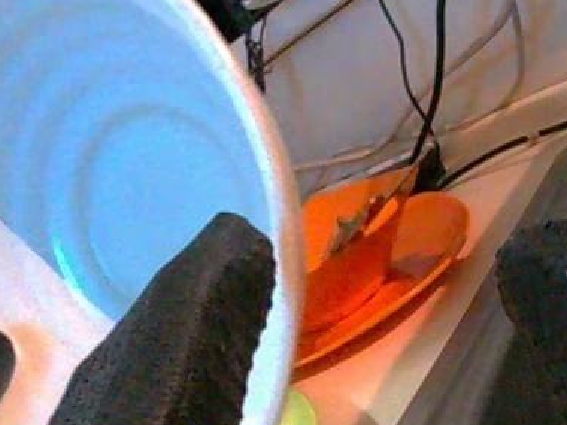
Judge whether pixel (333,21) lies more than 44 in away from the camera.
nope
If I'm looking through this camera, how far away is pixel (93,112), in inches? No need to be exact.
I'd say 8 in.
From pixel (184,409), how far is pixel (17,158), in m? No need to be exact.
Close to 0.17 m.
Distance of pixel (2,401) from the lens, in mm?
Estimated at 207 mm.
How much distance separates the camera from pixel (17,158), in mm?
That's 215 mm.
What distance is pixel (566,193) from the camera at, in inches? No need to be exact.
It's about 15 in away.
